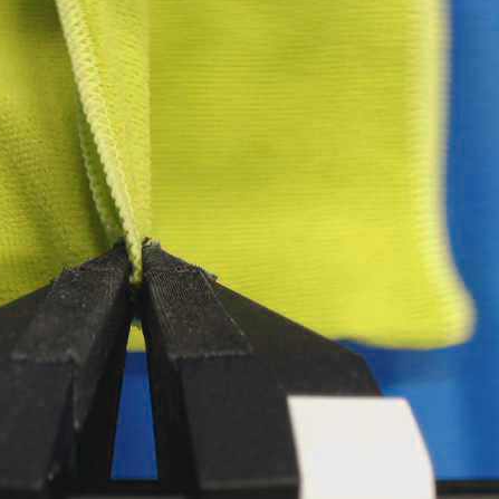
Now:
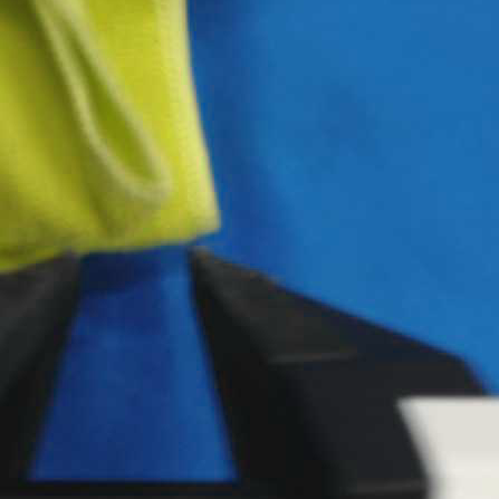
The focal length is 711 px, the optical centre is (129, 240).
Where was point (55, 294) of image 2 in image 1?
on the gripper
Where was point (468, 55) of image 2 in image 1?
out of view
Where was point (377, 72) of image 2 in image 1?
out of view
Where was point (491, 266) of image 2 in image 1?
out of view
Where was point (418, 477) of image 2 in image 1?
on the gripper
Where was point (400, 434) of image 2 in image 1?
on the gripper
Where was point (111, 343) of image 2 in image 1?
hidden
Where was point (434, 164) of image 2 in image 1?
out of view
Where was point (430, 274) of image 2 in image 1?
out of view
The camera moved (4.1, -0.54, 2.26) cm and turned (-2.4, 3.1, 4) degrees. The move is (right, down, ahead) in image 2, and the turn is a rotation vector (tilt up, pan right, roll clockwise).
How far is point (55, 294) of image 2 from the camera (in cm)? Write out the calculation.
Same point in image 1: it moves with the camera, so can't triangulate
Depth ≈ 13.4 cm
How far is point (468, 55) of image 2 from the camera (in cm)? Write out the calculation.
Same point in image 1: out of view, so can't triangulate
Depth ≈ 16.4 cm
